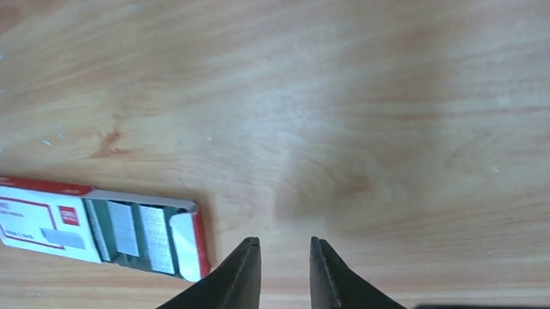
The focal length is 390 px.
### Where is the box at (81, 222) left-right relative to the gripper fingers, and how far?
Just about 0.091 meters to the left.

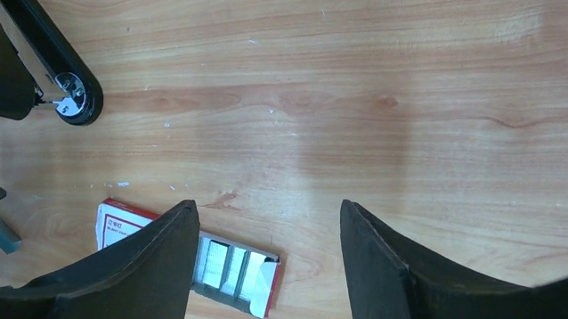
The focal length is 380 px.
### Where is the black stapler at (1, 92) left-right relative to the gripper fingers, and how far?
Just about 0.132 meters to the left.

